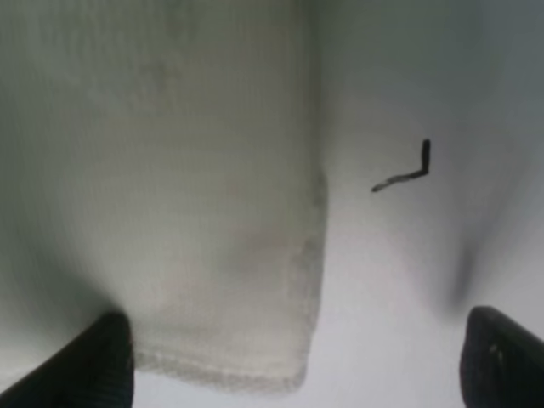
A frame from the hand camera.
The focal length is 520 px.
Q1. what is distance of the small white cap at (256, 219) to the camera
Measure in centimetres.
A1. I don't see a small white cap.

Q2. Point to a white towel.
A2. (170, 195)

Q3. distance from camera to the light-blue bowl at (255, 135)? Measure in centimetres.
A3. I can't answer that: there isn't a light-blue bowl in the photo.

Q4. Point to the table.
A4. (399, 280)

